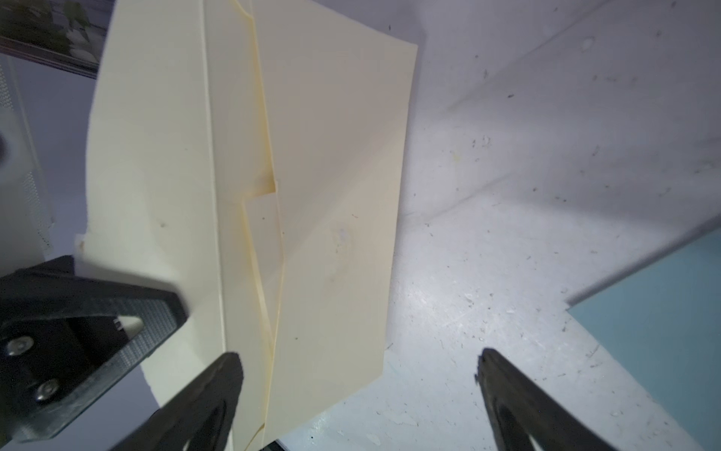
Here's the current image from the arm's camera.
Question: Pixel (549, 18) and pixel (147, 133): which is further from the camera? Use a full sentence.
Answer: Comparing how far pixel (549, 18) and pixel (147, 133) are from the camera, the farther is pixel (549, 18).

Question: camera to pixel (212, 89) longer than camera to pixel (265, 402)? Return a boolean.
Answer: False

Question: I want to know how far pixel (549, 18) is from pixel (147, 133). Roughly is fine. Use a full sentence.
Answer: In the real scene, pixel (549, 18) and pixel (147, 133) are separated by 18 cm, point to point.

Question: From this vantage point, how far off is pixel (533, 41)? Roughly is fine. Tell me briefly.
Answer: The range from the camera to pixel (533, 41) is 13 cm.

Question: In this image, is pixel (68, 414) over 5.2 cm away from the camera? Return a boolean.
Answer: True

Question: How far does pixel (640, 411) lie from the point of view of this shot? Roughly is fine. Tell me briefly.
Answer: In camera coordinates, pixel (640, 411) has a depth of 13 cm.

